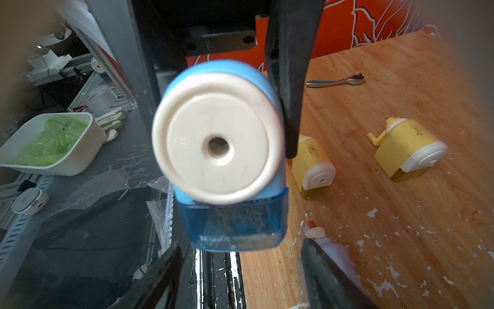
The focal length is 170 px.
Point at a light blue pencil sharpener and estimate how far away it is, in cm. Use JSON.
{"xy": [218, 133], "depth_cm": 5.9}
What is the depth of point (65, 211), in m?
0.386
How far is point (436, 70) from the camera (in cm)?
46.3
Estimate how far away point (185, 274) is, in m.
0.278
